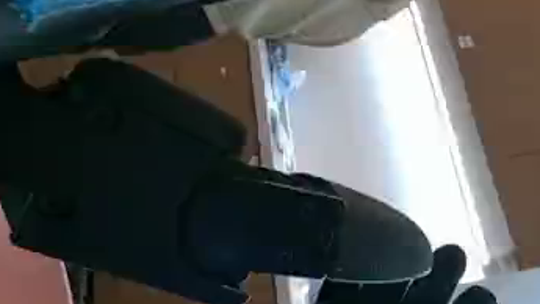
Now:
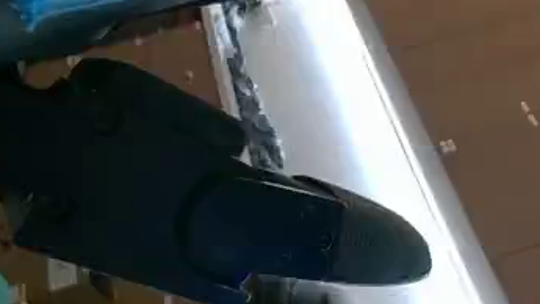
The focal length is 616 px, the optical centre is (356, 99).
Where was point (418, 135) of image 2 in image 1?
[436, 27]
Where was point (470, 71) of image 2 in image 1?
out of view
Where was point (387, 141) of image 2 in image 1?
[404, 29]
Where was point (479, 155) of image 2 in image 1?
[495, 56]
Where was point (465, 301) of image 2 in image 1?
[458, 195]
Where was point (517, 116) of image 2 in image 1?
out of view
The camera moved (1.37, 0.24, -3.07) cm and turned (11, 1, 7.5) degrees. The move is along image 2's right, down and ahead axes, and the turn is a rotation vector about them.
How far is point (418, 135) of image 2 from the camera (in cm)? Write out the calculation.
In image 1: (436, 27)
Lens distortion: small
Corrected for the turn = (436, 27) rotated by (-11, -1, -7.5) degrees = (422, 136)
Shift in x = 422 − 418 = 4 px, too small to triangulate
Depth ≈ 227.6 cm
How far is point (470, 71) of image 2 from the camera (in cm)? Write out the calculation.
In image 1: out of view, so can't triangulate
Depth ≈ 241.3 cm
